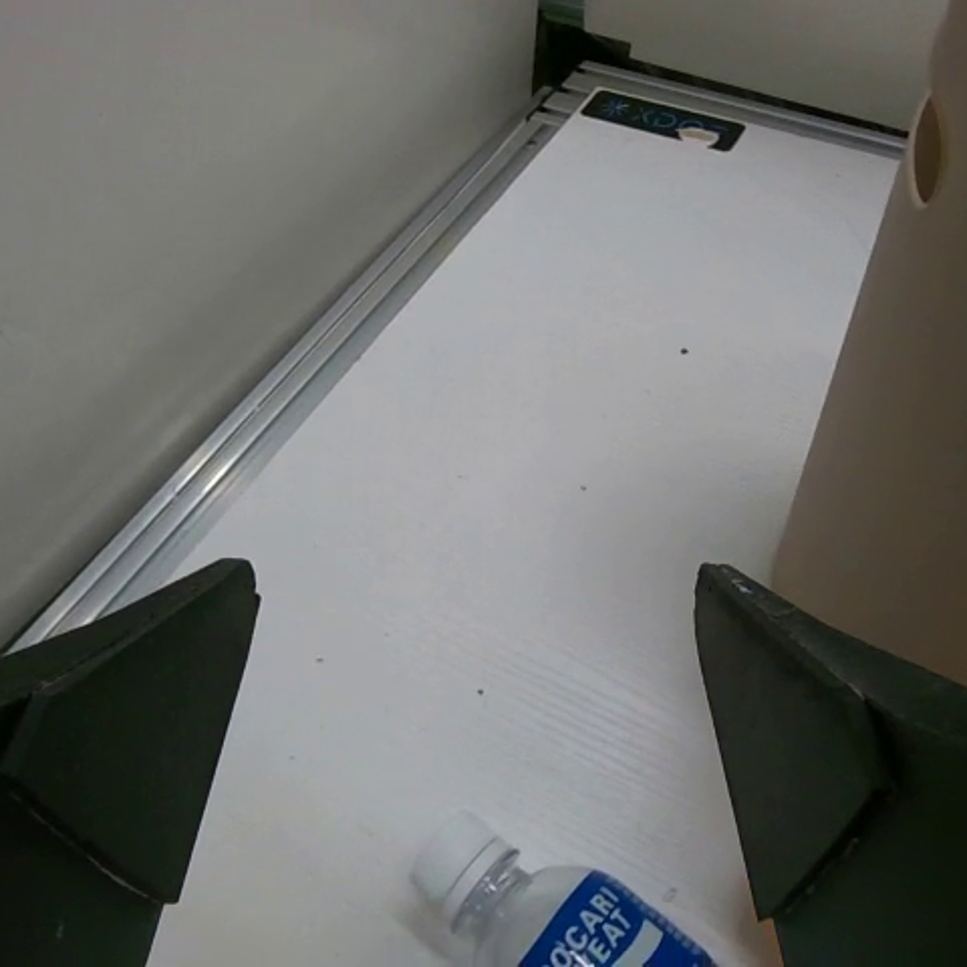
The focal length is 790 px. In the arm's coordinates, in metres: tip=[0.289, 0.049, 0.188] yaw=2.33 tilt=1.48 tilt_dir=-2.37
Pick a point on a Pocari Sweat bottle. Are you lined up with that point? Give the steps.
Pocari Sweat bottle: pixel (561, 915)
Going straight down, the gripper lands at: (504, 807)
Gap right in the image ≈ 0.019 m
Gap up in the image ≈ -0.043 m
Image right, in the arm's axes = (cos(yaw), sin(yaw)) = (cos(2.33), sin(2.33)) = (-0.688, 0.725)
Image up, in the arm's axes = (-sin(yaw), cos(yaw)) = (-0.725, -0.688)
Move = gap right * image right + gap up * image up = 0.019 * (-0.688, 0.725) + (-0.043) * (-0.725, -0.688) = (0.018, 0.043) m
Target = tip + move = (0.289, 0.049) + (0.018, 0.043) = (0.307, 0.092) m
Length of the move = sqrt(0.018^2 + 0.043^2) = 0.047 m
Lined up (within 0.02 m)? 0.047 >= 0.02, so no
